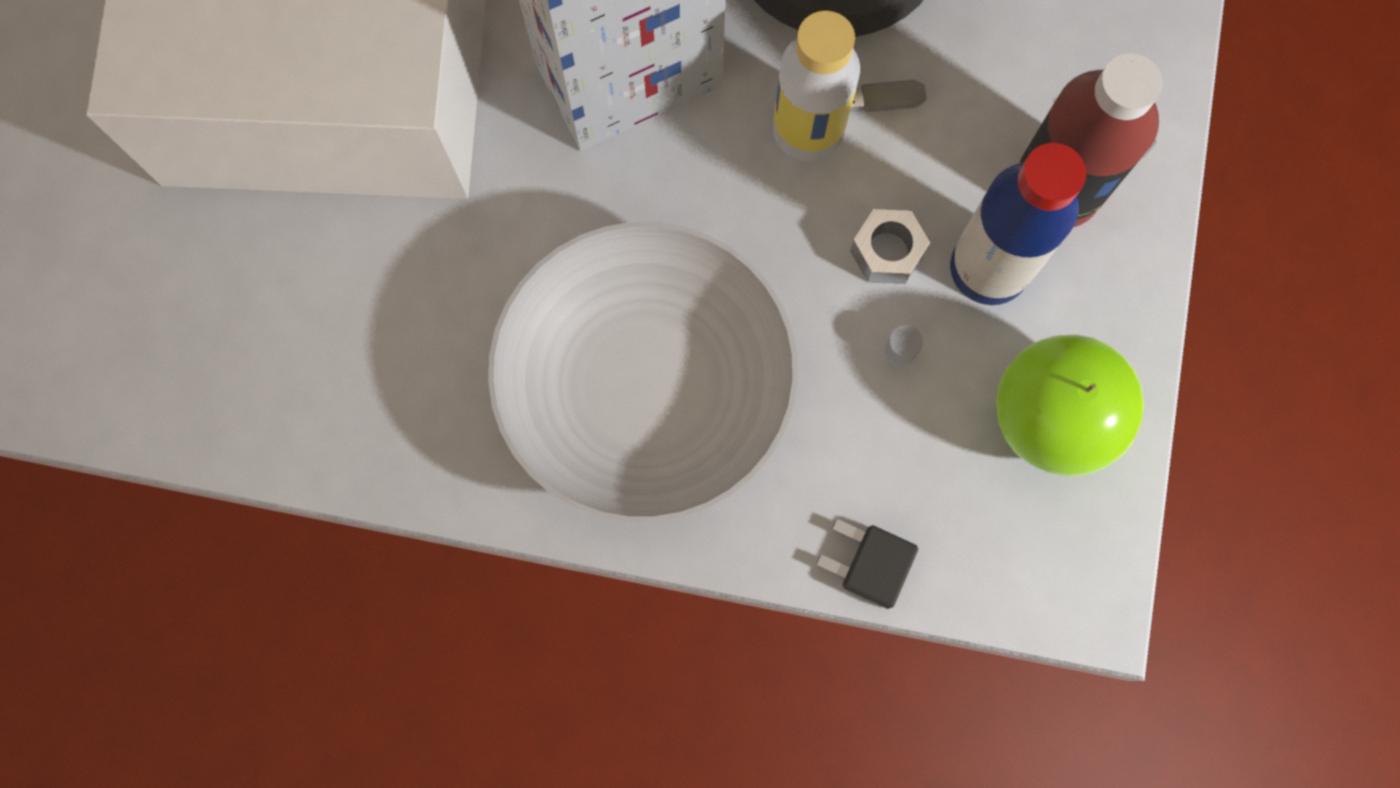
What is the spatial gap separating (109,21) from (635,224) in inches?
11.89

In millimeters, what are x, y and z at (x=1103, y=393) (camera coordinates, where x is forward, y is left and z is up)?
(677, -212, 0)

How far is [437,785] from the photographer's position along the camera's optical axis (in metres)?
1.540

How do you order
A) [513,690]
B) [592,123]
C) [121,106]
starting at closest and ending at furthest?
[121,106] < [592,123] < [513,690]

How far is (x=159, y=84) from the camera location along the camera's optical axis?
0.686m

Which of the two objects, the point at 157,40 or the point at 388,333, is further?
the point at 388,333

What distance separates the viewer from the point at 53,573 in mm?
1596

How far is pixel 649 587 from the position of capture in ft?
5.226

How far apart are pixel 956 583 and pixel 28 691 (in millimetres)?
1298

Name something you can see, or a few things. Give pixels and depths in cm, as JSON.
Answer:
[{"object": "bottle", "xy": [1105, 124], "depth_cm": 66.3}, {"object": "nut", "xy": [899, 228], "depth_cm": 76.0}]

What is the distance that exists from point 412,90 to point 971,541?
0.395m

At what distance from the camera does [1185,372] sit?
1655 millimetres

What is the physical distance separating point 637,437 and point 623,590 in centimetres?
88.1

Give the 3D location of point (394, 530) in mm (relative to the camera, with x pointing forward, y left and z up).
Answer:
(734, 174, -78)

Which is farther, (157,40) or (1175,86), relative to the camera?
(1175,86)

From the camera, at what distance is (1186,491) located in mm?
1620

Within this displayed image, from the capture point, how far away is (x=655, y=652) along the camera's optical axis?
1575 millimetres

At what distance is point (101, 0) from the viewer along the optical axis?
80.7cm
